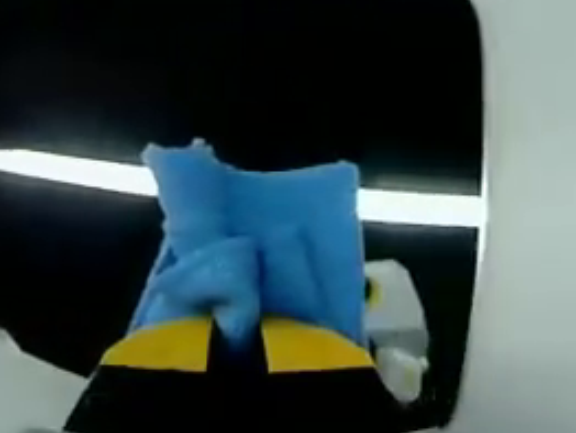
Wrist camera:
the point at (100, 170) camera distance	0.154 m
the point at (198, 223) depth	0.116 m
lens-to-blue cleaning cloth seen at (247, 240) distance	0.113 m
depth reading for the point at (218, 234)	0.116 m
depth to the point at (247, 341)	0.106 m
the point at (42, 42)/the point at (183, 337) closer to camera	the point at (183, 337)
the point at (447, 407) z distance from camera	0.126 m
